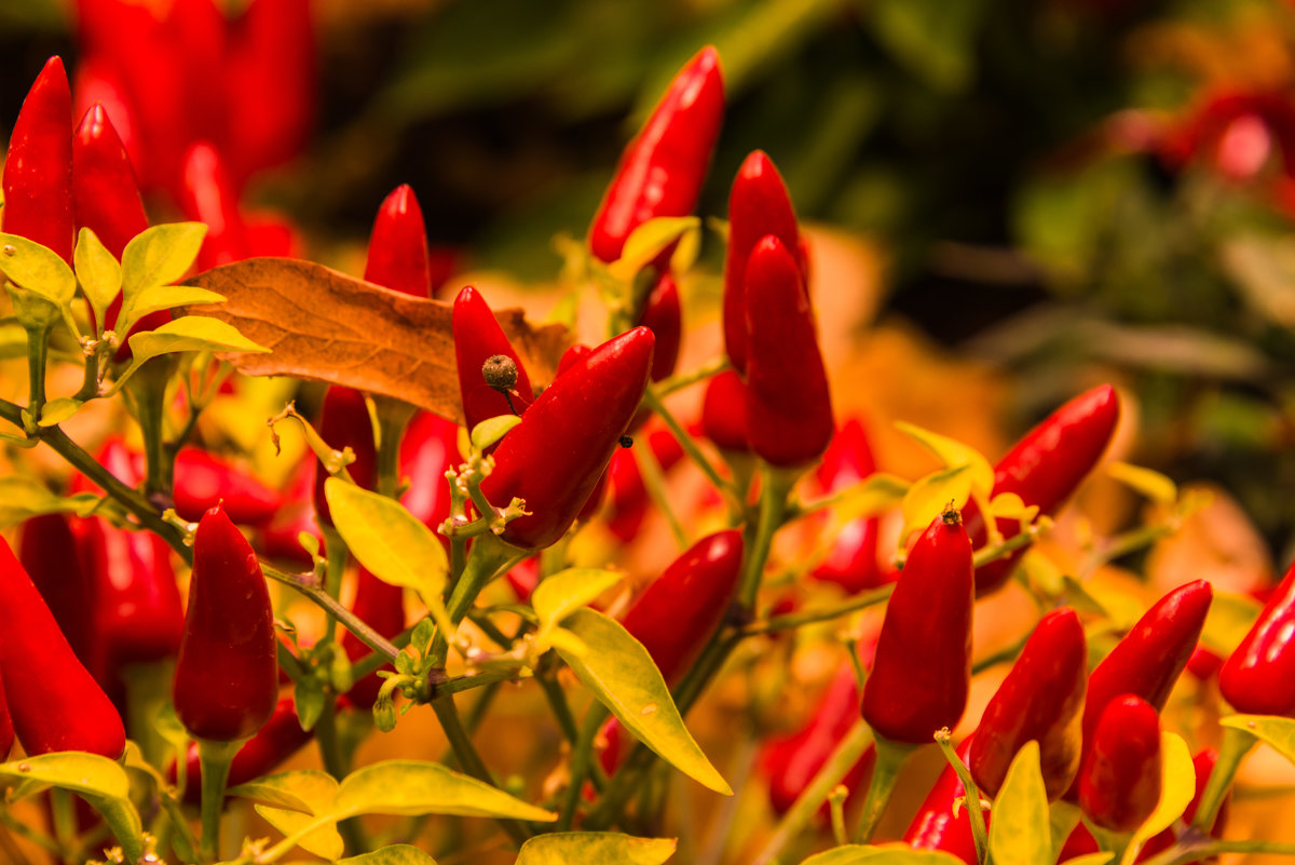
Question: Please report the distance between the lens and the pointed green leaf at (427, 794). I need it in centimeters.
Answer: Approximately 23.4 cm.

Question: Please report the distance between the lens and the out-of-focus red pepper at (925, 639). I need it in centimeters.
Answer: Approximately 25.7 cm.

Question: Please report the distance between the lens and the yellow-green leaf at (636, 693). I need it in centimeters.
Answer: Approximately 24.1 cm.

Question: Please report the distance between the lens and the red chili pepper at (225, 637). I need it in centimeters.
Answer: Approximately 24.6 cm.

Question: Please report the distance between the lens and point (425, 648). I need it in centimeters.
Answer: Approximately 24.4 cm.

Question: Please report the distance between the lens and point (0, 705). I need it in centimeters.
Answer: Approximately 24.7 cm.

